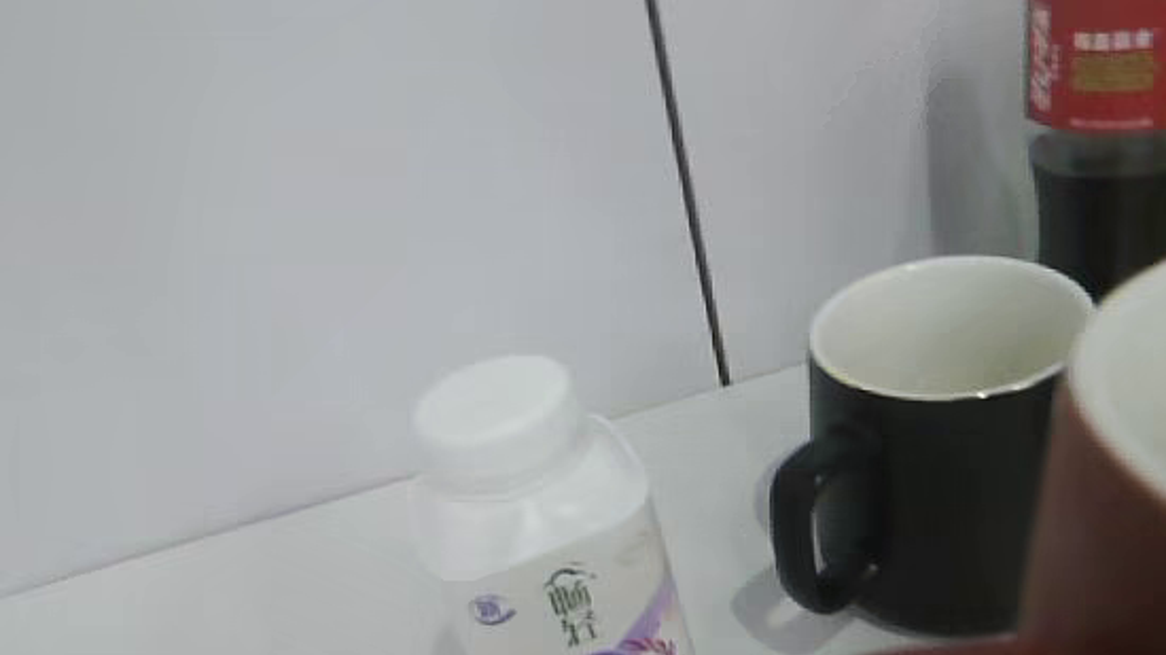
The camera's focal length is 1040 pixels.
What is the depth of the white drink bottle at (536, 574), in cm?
24.8
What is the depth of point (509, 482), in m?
0.237
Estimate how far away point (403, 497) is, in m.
0.433
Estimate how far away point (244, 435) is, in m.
0.416
